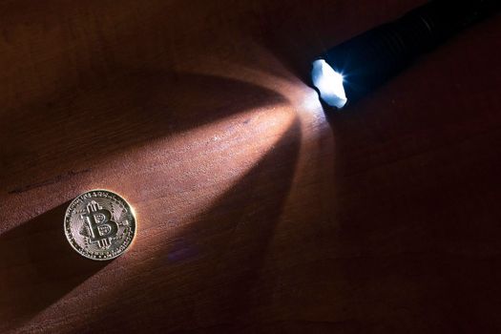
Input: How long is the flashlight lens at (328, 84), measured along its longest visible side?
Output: approximately 3cm
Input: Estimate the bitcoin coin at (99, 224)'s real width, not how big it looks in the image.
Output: approximately 4cm
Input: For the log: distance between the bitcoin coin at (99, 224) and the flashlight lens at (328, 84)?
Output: approximately 15cm
